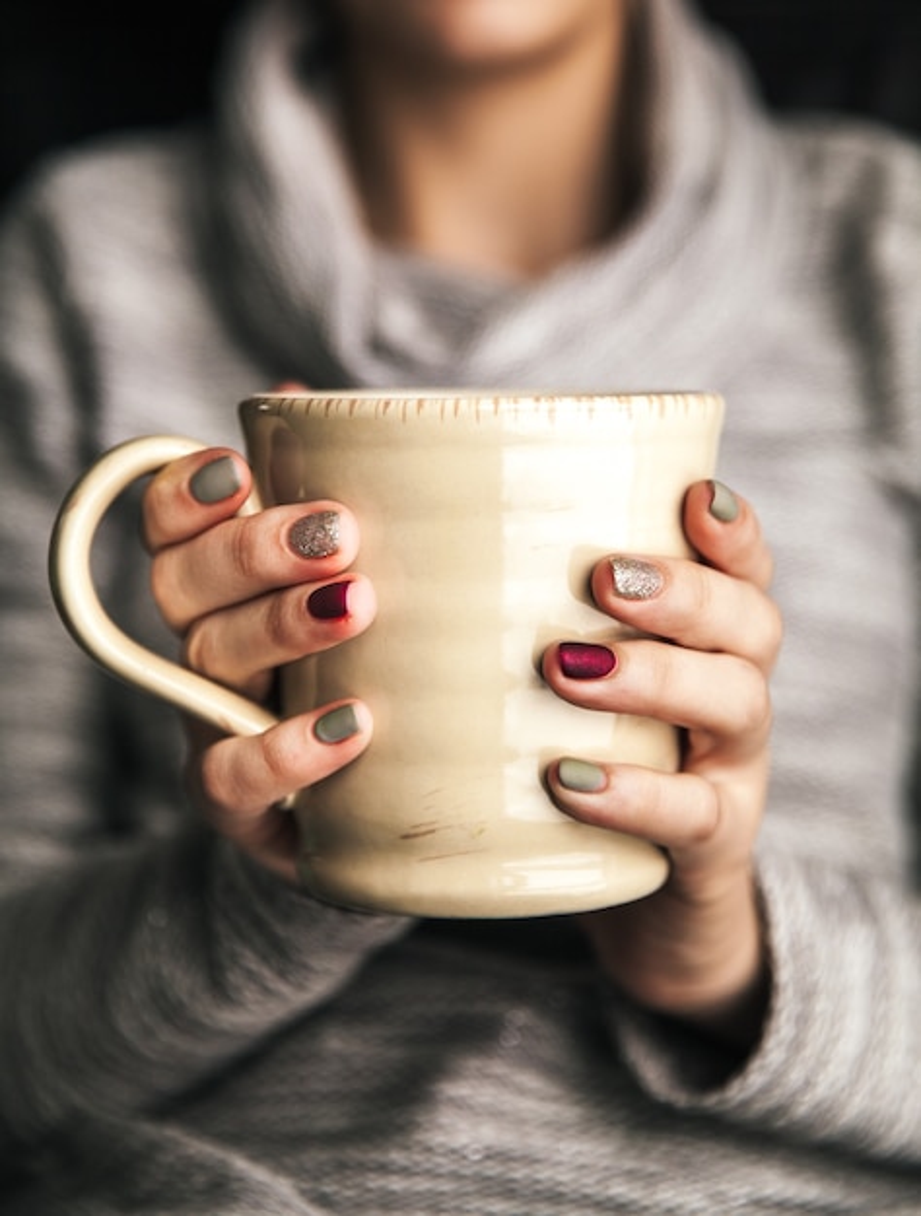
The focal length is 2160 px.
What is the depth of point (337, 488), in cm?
45.9
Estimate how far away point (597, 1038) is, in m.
0.64
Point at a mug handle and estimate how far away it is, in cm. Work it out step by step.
Location: (92, 610)
Endpoints: (88, 471), (224, 731)
Size in pixels = √((224 - 88)² + (731 - 471)²) = 293 px
Physical size ≈ 6.4 cm
Depth = focal length × physical size / size in pixels = 2160 × 6.4 / 293 = 47.2 cm
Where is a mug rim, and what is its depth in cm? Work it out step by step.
Location: (484, 401)
Endpoints: (239, 405), (721, 405)
Size in pixels = 721 - 239 = 482 px
Physical size ≈ 10.0 cm
Depth = focal length × physical size / size in pixels = 2160 × 10.0 / 482 = 44.8 cm
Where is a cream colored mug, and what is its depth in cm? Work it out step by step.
Location: (447, 630)
Endpoints: (418, 391), (471, 915)
Size in pixels = √((471 - 418)² + (915 - 391)²) = 527 px
Physical size ≈ 11.3 cm
Depth = focal length × physical size / size in pixels = 2160 × 11.3 / 527 = 46.3 cm
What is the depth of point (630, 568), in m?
0.46
